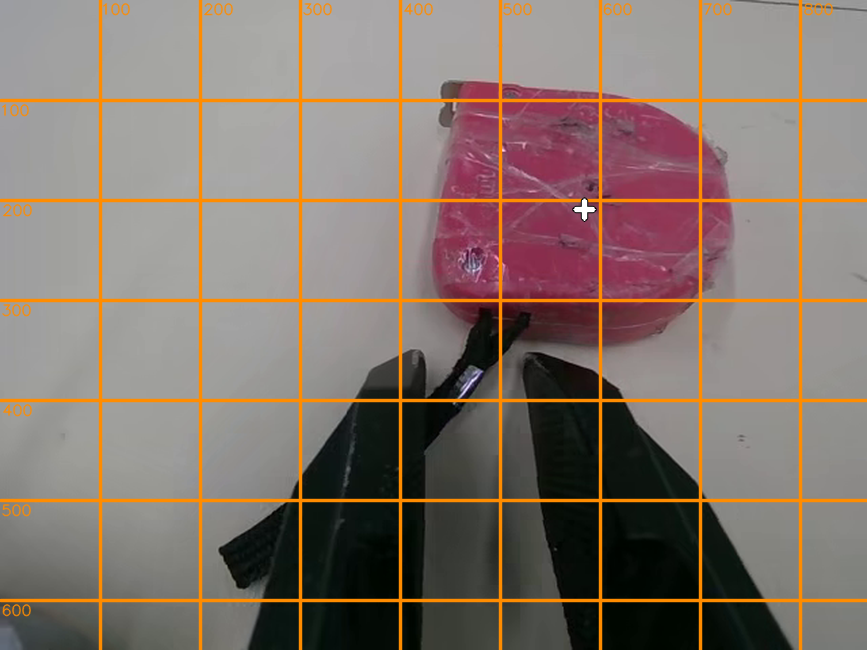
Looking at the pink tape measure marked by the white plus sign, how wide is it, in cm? Around 5.7 centimeters.
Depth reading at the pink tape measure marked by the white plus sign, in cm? Around 10.2 centimeters.
